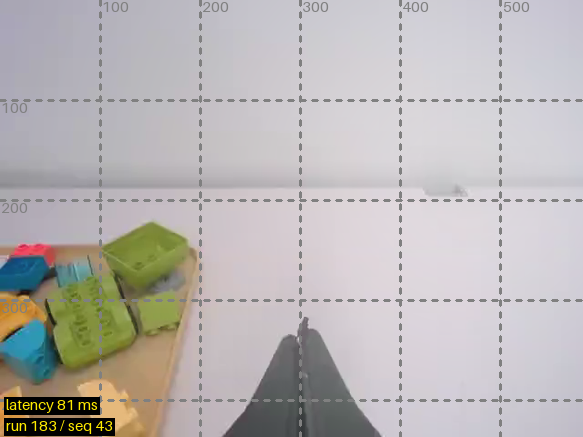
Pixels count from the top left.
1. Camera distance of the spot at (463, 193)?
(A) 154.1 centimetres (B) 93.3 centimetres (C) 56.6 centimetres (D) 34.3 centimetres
(C) 56.6 centimetres
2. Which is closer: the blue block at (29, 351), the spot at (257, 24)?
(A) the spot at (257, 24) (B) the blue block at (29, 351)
(B) the blue block at (29, 351)
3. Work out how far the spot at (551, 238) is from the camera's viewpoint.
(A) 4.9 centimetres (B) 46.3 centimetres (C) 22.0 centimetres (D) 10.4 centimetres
(B) 46.3 centimetres
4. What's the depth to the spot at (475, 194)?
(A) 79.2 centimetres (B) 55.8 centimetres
(B) 55.8 centimetres
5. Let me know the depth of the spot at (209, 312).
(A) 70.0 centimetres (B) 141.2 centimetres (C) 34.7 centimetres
(C) 34.7 centimetres
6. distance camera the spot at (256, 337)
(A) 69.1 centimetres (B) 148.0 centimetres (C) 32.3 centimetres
(C) 32.3 centimetres
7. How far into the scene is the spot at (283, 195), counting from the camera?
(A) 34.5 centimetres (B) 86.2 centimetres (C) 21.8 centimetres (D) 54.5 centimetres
(D) 54.5 centimetres
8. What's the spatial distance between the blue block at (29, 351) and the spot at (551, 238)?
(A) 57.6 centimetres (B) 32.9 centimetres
(A) 57.6 centimetres
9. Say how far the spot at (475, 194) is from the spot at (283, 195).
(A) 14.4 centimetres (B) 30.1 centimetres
(B) 30.1 centimetres
